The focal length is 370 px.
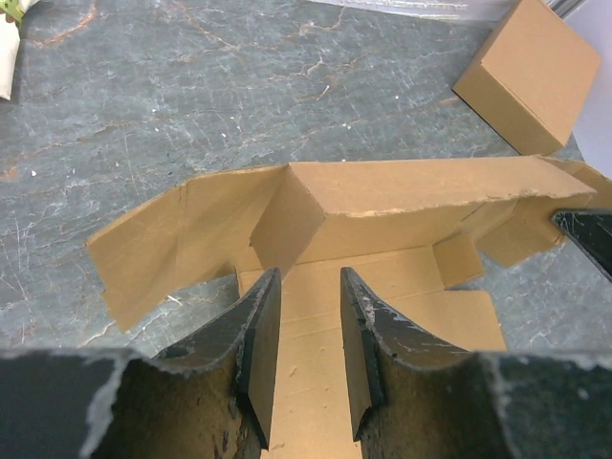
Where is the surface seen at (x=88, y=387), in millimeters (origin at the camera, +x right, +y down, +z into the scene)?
(-19, 14, 32)

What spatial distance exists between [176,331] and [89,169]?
0.601 ft

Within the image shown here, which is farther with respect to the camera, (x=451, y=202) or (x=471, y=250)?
(x=471, y=250)

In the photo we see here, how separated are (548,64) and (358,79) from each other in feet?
1.078

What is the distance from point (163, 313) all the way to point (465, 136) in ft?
1.608

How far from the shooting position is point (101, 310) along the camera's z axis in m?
0.338

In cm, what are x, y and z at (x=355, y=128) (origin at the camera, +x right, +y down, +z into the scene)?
(5.8, -13.5, 50.2)

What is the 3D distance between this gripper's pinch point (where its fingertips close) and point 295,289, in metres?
0.260

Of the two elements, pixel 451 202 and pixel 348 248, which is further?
pixel 348 248

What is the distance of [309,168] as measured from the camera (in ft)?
0.760

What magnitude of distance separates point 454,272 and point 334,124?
24.2cm

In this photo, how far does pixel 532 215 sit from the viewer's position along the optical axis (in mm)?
350

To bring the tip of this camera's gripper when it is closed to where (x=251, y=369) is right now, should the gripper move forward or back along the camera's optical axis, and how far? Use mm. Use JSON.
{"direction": "back", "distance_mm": 72}

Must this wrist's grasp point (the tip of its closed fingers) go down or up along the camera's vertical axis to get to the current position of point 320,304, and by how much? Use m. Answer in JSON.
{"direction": "down", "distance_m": 0.064}

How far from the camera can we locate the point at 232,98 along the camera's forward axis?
0.451 meters

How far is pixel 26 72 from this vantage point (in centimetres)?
37.7

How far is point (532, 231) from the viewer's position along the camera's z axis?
0.357 meters

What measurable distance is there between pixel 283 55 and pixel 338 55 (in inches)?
3.39

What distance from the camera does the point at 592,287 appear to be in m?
0.572

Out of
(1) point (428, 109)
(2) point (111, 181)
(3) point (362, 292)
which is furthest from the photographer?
(1) point (428, 109)

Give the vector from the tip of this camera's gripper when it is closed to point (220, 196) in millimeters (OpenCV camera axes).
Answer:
(-53, -39, 78)

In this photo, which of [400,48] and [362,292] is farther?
[400,48]

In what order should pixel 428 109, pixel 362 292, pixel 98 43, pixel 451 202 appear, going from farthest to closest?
1. pixel 428 109
2. pixel 98 43
3. pixel 451 202
4. pixel 362 292

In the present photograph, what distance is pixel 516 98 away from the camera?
1.782 feet

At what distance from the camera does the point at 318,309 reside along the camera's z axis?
1.340 feet

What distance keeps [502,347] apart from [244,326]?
18.64 inches

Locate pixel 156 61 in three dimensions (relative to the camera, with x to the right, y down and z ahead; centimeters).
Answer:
(-18.1, -19.4, 43.0)
